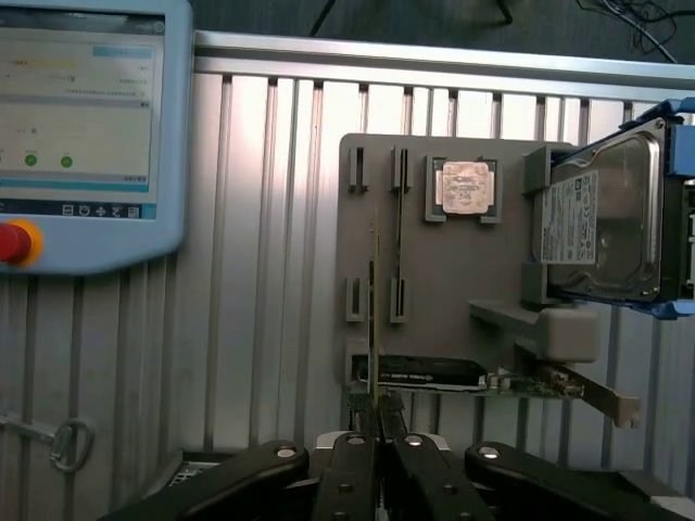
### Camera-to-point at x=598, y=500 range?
Roughly 0.080 m.

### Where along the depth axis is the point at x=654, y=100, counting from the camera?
Roughly 0.382 m.

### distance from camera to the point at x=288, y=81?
Roughly 0.374 m.

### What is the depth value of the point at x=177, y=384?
Roughly 0.371 m.

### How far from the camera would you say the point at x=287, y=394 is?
Roughly 0.373 m.

